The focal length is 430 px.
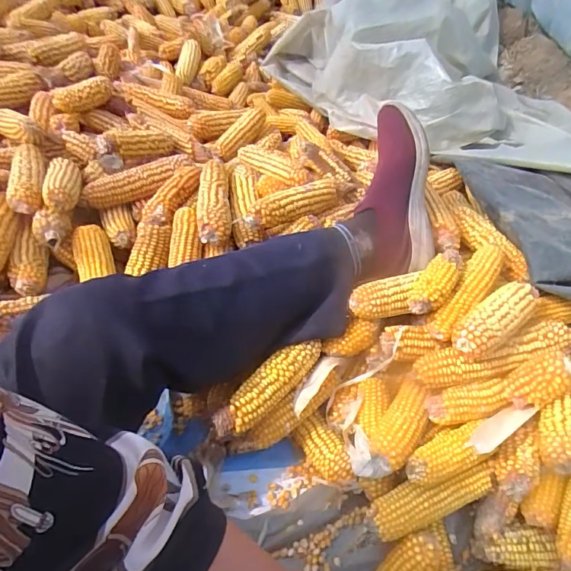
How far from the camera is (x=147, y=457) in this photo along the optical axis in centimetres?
27.3

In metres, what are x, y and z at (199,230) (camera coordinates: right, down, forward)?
(-0.117, -0.076, 0.616)

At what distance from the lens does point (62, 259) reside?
0.674 m

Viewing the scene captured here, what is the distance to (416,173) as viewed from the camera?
23.16 inches

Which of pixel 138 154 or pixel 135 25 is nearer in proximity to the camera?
pixel 138 154

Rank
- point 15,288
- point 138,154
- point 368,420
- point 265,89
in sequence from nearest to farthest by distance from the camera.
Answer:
point 368,420 < point 15,288 < point 138,154 < point 265,89

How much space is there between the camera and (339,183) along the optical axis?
2.292ft

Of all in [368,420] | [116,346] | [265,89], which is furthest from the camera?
[265,89]

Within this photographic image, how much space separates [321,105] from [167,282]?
741 millimetres

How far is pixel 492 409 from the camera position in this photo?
49.0 centimetres

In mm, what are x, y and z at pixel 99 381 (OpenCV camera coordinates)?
(-166, 88, 407)

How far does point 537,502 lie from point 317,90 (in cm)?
95.7

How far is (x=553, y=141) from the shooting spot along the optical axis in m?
0.865

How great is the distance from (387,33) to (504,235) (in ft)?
1.918

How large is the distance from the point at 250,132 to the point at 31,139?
0.378m

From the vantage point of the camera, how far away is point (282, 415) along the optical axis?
1.723 feet

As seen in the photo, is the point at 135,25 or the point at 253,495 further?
the point at 135,25

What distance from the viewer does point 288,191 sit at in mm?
642

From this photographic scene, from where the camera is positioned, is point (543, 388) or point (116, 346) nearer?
point (116, 346)

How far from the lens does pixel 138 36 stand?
1137 mm

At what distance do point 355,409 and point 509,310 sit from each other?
22.0 cm

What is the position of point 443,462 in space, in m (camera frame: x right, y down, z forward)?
(0.168, 0.188, 0.438)

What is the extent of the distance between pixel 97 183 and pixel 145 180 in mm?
70
